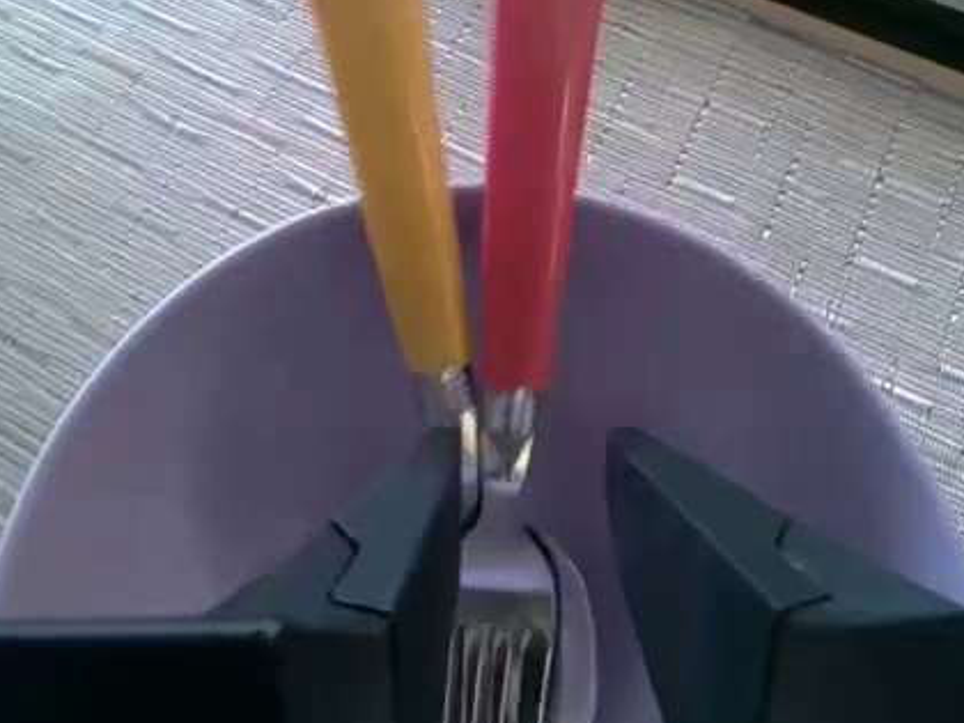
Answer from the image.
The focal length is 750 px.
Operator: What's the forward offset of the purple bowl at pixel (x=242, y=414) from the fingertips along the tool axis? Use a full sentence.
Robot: The purple bowl at pixel (x=242, y=414) lies ahead of the gripper tips, along the gripper axis, by 36 mm.
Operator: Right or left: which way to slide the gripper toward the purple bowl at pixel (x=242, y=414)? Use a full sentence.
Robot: Relative to my fingers, the purple bowl at pixel (x=242, y=414) is on my left.
